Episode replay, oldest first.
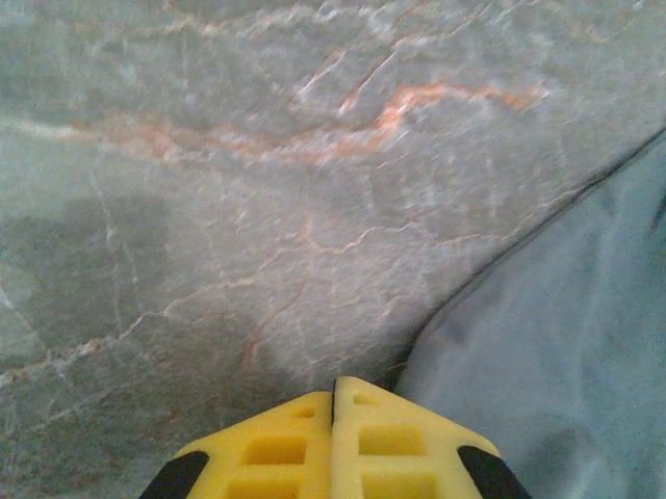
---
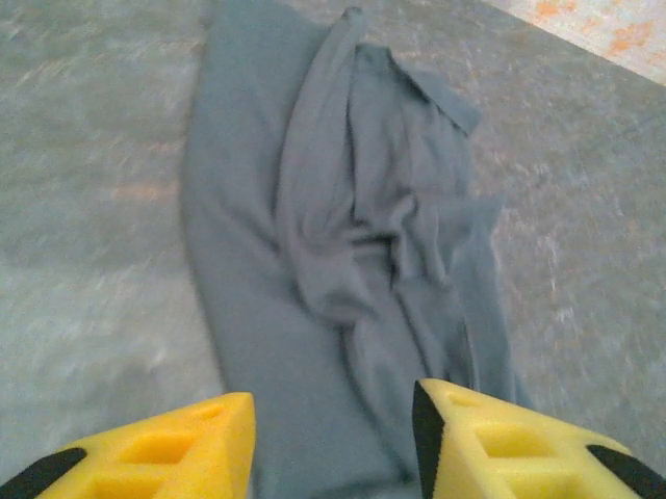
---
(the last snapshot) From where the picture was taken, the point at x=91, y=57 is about 10.3 in away.
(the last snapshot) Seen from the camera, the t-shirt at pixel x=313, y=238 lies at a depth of 11.4 in.
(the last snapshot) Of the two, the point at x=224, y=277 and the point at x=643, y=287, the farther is the point at x=643, y=287.
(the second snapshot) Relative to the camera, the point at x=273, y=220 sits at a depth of 11.1 in.
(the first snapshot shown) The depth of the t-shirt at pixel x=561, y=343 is 7.1 in.
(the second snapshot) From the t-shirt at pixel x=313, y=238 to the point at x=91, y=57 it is 7.3 in.
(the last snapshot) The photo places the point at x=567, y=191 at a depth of 17.3 in.
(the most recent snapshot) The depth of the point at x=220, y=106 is 11.4 in.
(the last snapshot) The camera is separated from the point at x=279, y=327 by 10.3 in.
